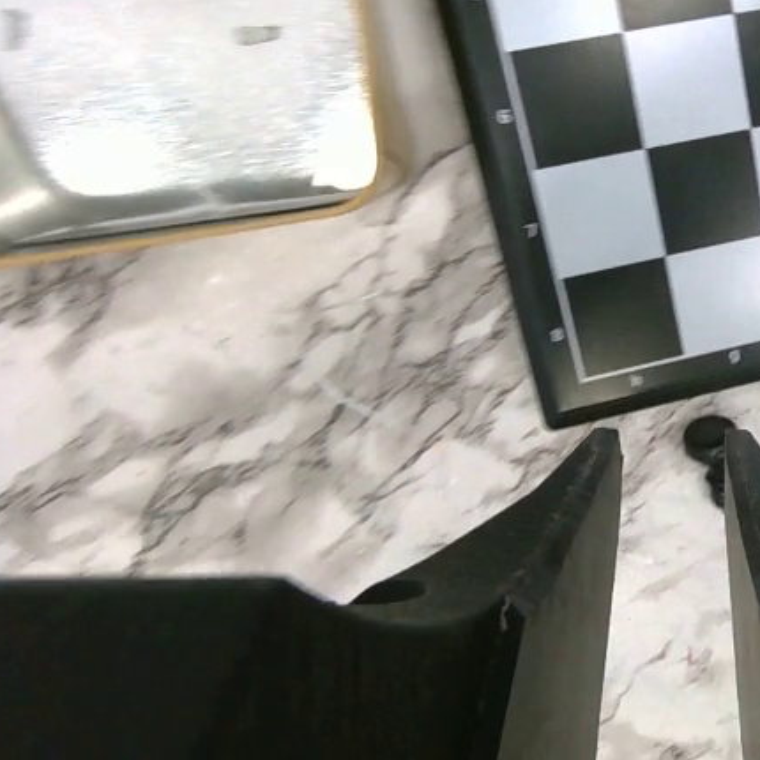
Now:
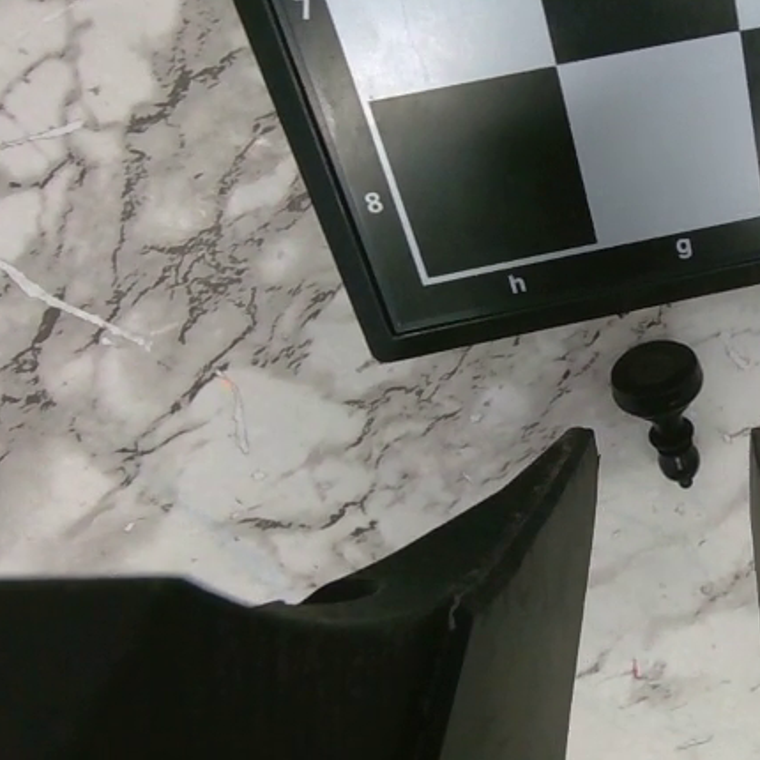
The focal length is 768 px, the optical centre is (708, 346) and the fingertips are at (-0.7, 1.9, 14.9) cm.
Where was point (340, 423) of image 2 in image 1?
[506, 475]
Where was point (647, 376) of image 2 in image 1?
[707, 437]
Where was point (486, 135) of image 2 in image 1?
[624, 295]
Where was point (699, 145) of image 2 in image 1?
[743, 297]
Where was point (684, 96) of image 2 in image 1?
[735, 271]
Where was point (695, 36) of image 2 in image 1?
[741, 238]
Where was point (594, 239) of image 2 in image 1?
[682, 352]
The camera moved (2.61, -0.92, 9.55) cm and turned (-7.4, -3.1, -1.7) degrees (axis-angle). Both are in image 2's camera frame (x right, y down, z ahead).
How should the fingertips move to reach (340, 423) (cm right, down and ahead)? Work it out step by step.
Match in image 1: (506, 475)
Lens distortion: small
Corrected for the turn = (506, 475) rotated by (7.4, 3.1, 1.7) degrees = (550, 368)
Shift in x = 550 − 340 = 210 px
Pixels from centre = 550 − 708 = -158 px
Depth = (focal length × move right − pixels from centre × move ahead) ÷ shift = (768 × 2.61 − (-158) × 9.55) ÷ 210 = (2004.48 − (-1508.9)) ÷ 210 = 3513.38 ÷ 210 = 16.7 cm
Right of the camera = (x − centre x) × depth ÷ focal length = (340 − 708) × 16.7 ÷ 768 = -8.0 cm
Down from the camera = (y − centre y) × depth ÷ focal length = (423 − 346) × 16.7 ÷ 768 = 1.7 cm
From the fingertips = (right, down, depth) − fingertips = (-8.0, 1.7, 16.7) − (-0.7, 1.9, 14.9) = (-7.3, -0.2, 1.8) cm
Would the fingertips close on that exact spot? no
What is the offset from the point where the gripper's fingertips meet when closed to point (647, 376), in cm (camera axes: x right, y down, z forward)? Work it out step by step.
Match in image 1: (707, 437)
Lens distortion: small
Corrected for the turn = (707, 437) rotated by (7.4, 3.1, 1.7) degrees = (747, 338)
Shift in x = 747 − 647 = 100 px
Pixels from centre = 747 − 708 = 39 px
Depth = (focal length × move right − pixels from centre × move ahead) ÷ shift = (768 × 2.61 − 39 × 9.55) ÷ 100 = (2004.48 − 372.45) ÷ 100 = 1632.03 ÷ 100 = 16.3 cm
Right of the camera = (x − centre x) × depth ÷ focal length = (647 − 708) × 16.3 ÷ 768 = -1.3 cm
Down from the camera = (y − centre y) × depth ÷ focal length = (376 − 346) × 16.3 ÷ 768 = 0.6 cm
From the fingertips = (right, down, depth) − fingertips = (-1.3, 0.6, 16.3) − (-0.7, 1.9, 14.9) = (-0.6, -1.3, 1.4) cm
Would the fingertips close on that exact spot? no
